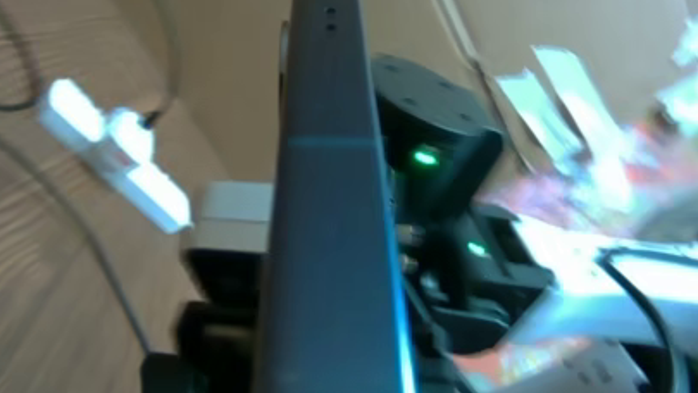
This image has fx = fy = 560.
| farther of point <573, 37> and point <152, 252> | point <573, 37> |
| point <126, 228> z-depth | 0.554 m |
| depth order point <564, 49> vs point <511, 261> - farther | point <564, 49> |
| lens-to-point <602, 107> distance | 0.939 m |
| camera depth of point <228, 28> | 0.861 m |
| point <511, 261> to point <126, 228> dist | 0.403 m |
